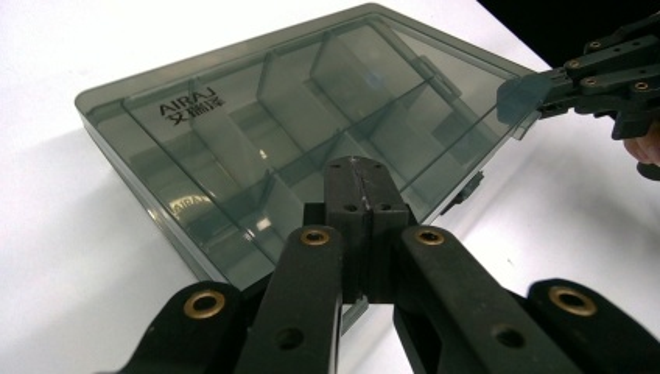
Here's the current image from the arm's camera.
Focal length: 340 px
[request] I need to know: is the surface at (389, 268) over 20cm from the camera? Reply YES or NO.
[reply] NO.
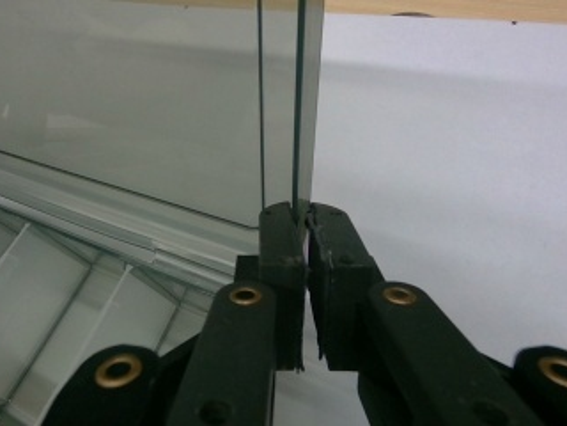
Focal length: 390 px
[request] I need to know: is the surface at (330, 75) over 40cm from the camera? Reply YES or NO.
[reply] NO.
